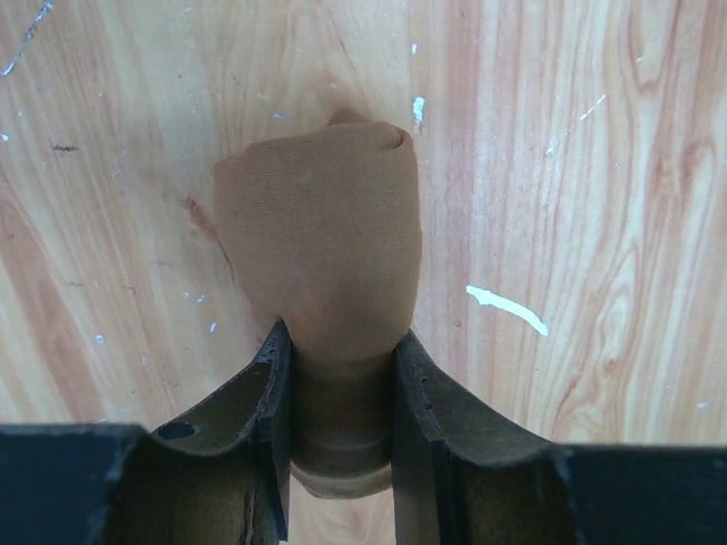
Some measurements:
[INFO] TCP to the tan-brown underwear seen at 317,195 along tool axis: 6 millimetres
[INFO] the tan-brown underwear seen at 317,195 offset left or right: Left 7 millimetres
